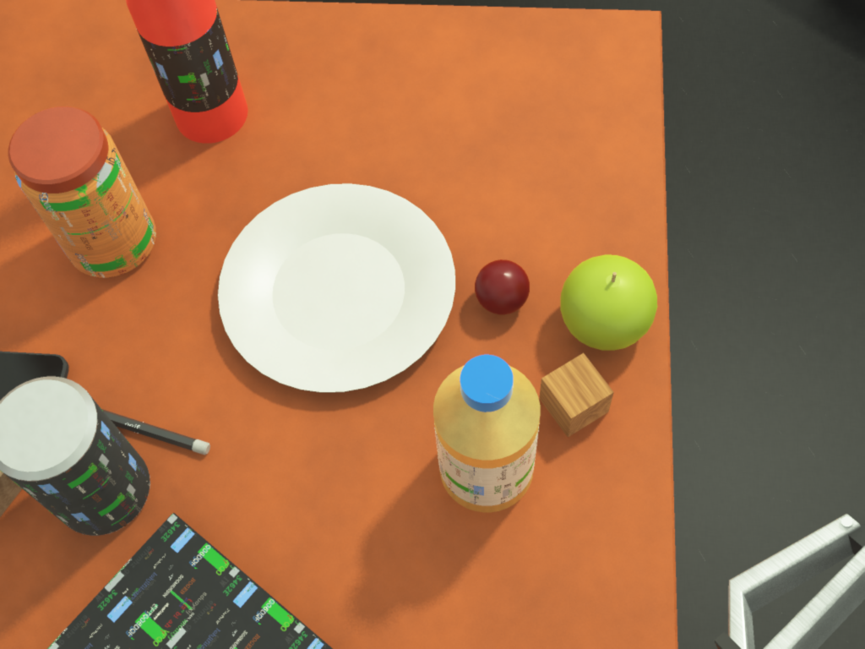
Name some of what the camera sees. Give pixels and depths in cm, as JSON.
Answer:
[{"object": "block", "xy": [575, 395], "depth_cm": 72.2}, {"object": "ball", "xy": [502, 286], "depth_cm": 75.9}]

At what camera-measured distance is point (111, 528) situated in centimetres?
71.8

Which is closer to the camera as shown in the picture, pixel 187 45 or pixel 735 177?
pixel 187 45

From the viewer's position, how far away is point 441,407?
640 mm

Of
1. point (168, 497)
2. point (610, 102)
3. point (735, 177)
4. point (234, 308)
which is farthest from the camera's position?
point (735, 177)

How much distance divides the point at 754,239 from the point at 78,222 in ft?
4.071

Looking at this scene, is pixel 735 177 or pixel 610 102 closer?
pixel 610 102

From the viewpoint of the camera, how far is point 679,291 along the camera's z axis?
168.8 cm

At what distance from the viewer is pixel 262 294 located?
799 millimetres

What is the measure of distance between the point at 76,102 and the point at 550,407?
0.474 meters

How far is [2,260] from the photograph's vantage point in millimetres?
831

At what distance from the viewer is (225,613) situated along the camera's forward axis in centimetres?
68.5

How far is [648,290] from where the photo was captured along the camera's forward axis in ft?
2.412

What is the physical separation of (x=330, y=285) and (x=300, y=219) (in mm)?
60

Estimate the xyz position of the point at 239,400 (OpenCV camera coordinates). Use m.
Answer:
(-0.138, 0.054, 0.769)

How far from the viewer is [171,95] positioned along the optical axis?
82.6cm

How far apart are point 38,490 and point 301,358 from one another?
0.206 m

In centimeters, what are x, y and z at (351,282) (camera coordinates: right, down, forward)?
(-6.0, -3.1, 80.4)
